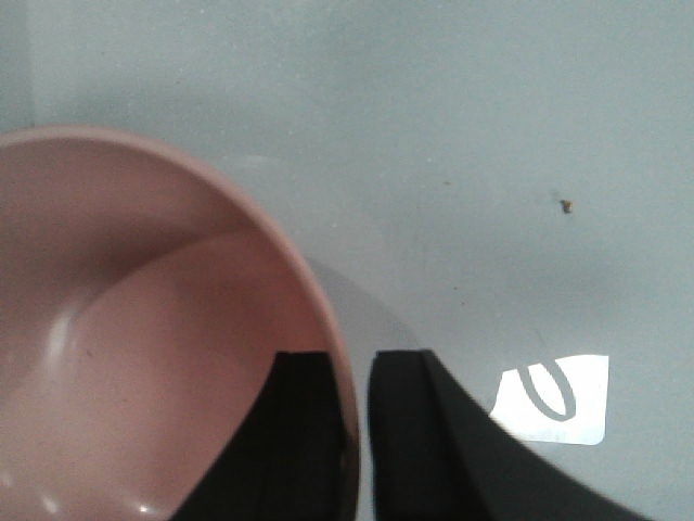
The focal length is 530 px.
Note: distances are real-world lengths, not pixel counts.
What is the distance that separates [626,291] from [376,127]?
8.5cm

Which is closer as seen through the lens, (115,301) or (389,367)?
(389,367)

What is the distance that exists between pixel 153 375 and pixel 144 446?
0.020 m

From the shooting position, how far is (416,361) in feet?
0.342

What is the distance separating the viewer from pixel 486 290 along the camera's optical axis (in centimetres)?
15.8

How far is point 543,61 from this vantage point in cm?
15.0

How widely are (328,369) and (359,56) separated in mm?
97

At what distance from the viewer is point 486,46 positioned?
0.499 feet

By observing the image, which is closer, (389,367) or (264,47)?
(389,367)

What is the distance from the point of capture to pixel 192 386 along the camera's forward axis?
15.8 cm

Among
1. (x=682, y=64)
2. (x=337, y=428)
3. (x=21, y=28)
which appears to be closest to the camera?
(x=337, y=428)

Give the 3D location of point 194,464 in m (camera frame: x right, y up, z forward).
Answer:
(-0.043, -0.063, 0.156)

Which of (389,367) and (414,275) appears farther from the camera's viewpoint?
(414,275)

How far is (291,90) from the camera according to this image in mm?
160

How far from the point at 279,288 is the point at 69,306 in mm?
61

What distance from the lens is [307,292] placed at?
15.1cm

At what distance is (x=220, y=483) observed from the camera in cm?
7.3

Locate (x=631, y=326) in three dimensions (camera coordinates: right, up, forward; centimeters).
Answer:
(8.2, -2.2, 15.2)

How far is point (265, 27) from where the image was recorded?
160 millimetres

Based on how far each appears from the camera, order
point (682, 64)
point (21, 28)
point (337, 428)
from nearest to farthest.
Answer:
point (337, 428) < point (682, 64) < point (21, 28)

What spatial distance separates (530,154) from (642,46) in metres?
0.040

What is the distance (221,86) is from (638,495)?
17.3 centimetres

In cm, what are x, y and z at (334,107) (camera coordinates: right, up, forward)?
(-0.3, 4.1, 15.8)
